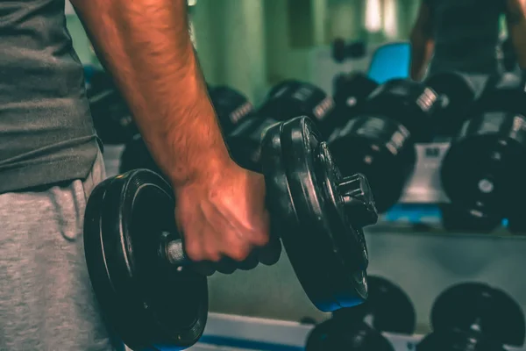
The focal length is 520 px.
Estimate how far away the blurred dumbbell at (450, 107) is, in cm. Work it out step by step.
Endpoints: (450, 71), (450, 134)
True size ≈ 19.0 cm
Size in pixels = 134 - 71 = 63 px
Distance = focal length × true size / size in pixels = 520 × 19.0 / 63 = 156.8 cm
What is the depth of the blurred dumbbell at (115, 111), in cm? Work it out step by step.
Endpoints: (93, 70), (124, 143)
True size ≈ 23.3 cm
Size in pixels = √((124 - 93)² + (143 - 70)²) = 79 px
Distance = focal length × true size / size in pixels = 520 × 23.3 / 79 = 153.4 cm
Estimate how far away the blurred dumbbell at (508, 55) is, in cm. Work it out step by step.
Endpoints: (508, 36), (511, 71)
True size ≈ 13.3 cm
Size in pixels = √((511 - 508)² + (71 - 36)²) = 35 px
Distance = focal length × true size / size in pixels = 520 × 13.3 / 35 = 197.6 cm
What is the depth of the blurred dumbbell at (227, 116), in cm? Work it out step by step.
Endpoints: (119, 172), (239, 91)
True size ≈ 42.8 cm
Size in pixels = √((239 - 119)² + (172 - 91)²) = 145 px
Distance = focal length × true size / size in pixels = 520 × 42.8 / 145 = 153.5 cm
